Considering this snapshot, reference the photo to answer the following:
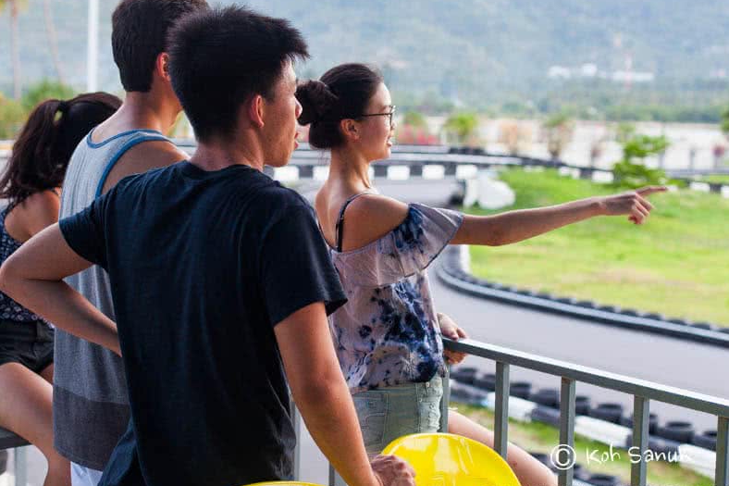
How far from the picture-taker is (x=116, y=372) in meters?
1.47

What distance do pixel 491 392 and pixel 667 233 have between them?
25.5 m

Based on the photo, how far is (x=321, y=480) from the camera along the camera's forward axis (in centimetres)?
513

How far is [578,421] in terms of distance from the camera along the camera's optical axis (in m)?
6.50

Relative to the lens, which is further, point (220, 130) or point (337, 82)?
point (337, 82)

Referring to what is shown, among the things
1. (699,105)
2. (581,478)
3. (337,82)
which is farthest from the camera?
(699,105)

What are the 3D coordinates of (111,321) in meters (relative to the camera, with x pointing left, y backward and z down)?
(0.34, -1.38, 0.11)

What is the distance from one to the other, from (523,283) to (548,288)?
1.90ft

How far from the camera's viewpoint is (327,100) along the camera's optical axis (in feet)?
6.17

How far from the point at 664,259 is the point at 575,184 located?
7.32 meters

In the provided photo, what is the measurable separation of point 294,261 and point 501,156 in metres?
35.1

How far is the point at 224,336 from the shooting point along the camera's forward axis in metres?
1.12

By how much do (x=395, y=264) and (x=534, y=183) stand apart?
3145 centimetres

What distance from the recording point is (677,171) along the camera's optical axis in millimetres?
46012

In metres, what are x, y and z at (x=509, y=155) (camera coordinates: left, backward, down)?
(-5.13, -36.50, -3.11)

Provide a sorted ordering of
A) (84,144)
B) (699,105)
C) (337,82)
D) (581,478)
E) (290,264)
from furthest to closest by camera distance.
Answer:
(699,105) → (581,478) → (337,82) → (84,144) → (290,264)

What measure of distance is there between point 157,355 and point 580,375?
68 centimetres

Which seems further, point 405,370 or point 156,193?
point 405,370

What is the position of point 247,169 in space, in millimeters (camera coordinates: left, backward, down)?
(128, -1127, -80)

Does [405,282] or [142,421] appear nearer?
[142,421]

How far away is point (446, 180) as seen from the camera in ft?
104

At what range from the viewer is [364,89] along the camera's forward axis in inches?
74.2

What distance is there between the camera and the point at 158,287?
1.15m
